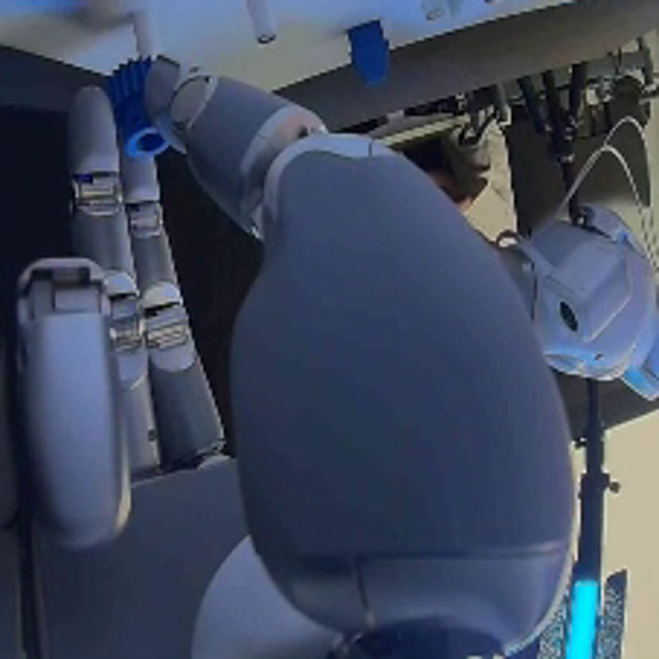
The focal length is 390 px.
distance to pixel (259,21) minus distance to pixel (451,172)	-61.6 inches.
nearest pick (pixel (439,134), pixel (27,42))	Pixel (27,42).
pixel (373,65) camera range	7.2 inches.
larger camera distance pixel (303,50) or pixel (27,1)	Pixel (303,50).
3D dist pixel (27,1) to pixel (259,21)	2.9 inches.
